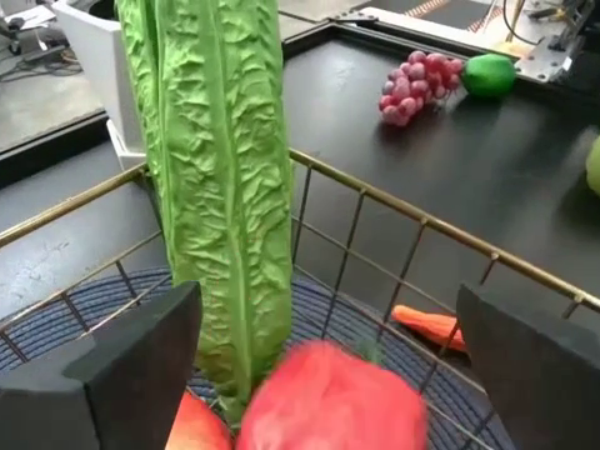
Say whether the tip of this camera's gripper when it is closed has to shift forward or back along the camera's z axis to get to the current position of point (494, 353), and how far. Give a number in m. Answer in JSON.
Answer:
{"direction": "back", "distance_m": 0.020}

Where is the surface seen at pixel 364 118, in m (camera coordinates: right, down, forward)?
(0.073, -0.122, 0.465)

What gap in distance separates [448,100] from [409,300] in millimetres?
317

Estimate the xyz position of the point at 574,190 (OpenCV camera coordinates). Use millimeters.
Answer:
(253, -32, 374)

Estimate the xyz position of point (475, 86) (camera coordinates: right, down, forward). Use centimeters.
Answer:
(21.1, -16.6, 48.8)

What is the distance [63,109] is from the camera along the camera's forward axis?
2170 millimetres

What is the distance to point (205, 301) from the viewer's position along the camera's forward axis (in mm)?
164

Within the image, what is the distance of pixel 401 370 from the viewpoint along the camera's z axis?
0.239m

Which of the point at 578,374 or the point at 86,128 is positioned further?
the point at 86,128

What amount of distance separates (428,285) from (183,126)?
214 millimetres

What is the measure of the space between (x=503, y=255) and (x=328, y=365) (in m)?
0.074

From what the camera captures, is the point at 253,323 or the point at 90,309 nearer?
the point at 253,323

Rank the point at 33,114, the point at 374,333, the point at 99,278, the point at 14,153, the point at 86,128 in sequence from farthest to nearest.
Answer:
the point at 33,114 > the point at 86,128 > the point at 14,153 > the point at 99,278 > the point at 374,333

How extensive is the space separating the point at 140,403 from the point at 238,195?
0.085 metres

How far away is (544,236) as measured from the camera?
12.97 inches

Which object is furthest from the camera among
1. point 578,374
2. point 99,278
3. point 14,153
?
point 14,153

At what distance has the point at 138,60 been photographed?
158 millimetres

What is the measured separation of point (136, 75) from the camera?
16.1 centimetres

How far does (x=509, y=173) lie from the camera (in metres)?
0.392

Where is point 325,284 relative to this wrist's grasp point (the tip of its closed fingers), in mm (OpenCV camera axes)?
(9, 22, 176)

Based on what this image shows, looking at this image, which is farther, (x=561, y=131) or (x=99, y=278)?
(x=561, y=131)

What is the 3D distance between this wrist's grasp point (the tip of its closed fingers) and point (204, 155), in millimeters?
70

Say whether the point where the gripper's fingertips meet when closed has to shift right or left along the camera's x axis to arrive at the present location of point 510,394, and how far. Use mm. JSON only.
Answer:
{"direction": "right", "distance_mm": 36}

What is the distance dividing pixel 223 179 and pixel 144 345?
8.0cm

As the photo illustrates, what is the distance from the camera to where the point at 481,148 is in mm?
423

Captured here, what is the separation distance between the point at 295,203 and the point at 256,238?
7.86 inches

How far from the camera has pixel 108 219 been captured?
333 mm
